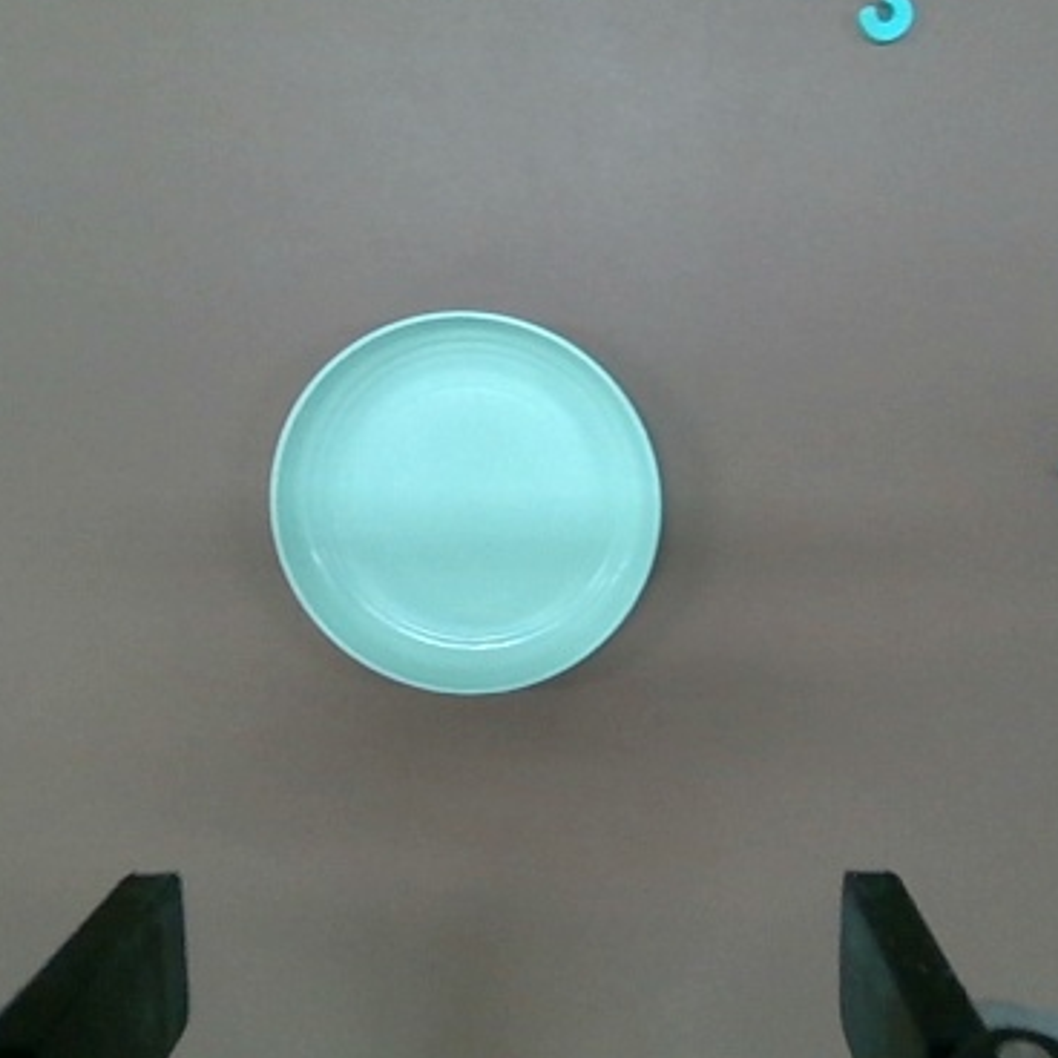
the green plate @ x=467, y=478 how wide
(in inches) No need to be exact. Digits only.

8

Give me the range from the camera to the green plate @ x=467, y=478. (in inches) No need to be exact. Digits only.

23

